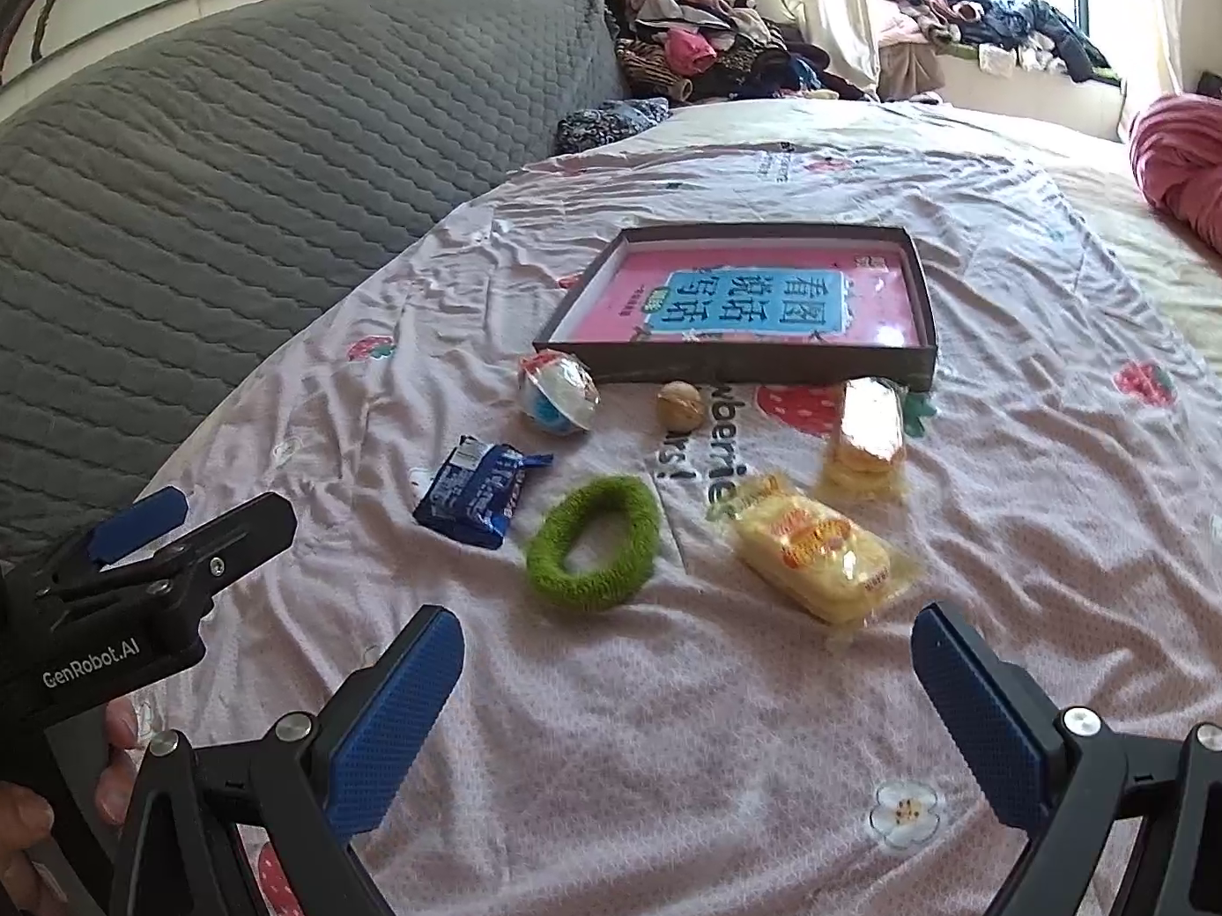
[INFO] the round wrapped snack at pixel (559, 391) width (real): 5.3 cm
[INFO] depth to the blue snack packet at pixel (479, 492): 30.1 cm
[INFO] 3D dist the walnut at pixel (677, 405) to the round wrapped snack at pixel (559, 391): 7.8 cm
